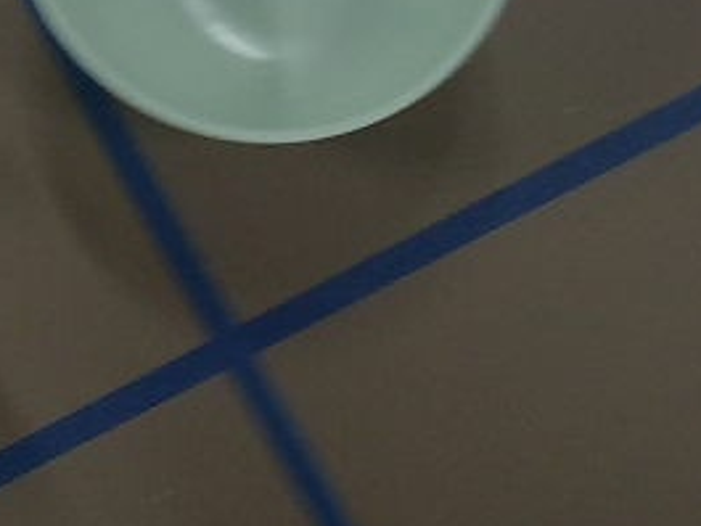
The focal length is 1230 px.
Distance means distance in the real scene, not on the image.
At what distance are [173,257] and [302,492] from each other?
8.5cm

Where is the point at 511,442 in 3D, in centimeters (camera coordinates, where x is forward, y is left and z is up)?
(38.5, -5.0, -5.6)

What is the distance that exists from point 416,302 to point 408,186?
3.7 centimetres

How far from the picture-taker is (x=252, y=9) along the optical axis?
374mm

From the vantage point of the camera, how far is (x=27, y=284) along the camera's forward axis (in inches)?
15.32

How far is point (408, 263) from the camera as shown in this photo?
0.388 meters

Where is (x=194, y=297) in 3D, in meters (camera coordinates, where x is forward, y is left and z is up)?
(0.389, 0.050, -0.011)

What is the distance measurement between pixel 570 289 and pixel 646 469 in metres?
0.059

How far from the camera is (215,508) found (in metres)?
0.390

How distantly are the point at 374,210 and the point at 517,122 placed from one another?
52 millimetres

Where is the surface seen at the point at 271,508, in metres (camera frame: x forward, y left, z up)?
(0.388, 0.025, -0.078)

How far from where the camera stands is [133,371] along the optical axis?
0.389 metres

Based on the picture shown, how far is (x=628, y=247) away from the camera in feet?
1.268

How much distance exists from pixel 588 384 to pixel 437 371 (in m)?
0.046

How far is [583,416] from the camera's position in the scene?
1.260 ft

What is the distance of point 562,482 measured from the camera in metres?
0.382

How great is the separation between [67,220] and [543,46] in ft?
0.526

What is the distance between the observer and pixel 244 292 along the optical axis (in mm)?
390
